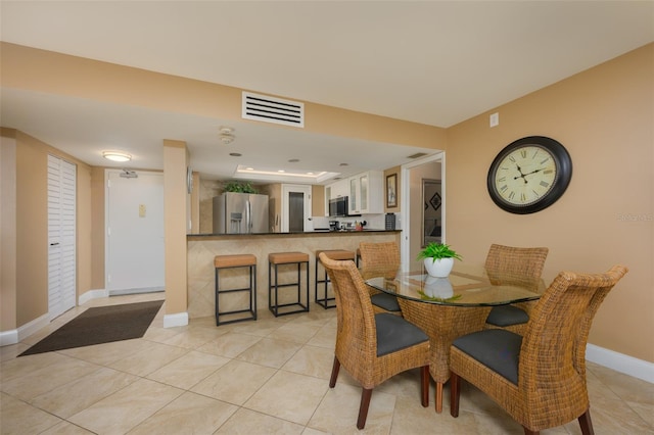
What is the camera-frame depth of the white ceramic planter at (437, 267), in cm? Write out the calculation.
Edge pixels: (423, 263), (454, 263)
Physical size across the view ≈ 23.8 cm
Size in pixels = 454 − 423 = 31 px
Focal length ≈ 270 px
Depth = focal length × physical size / size in pixels = 270 × 23.8 / 31 = 207.3 cm
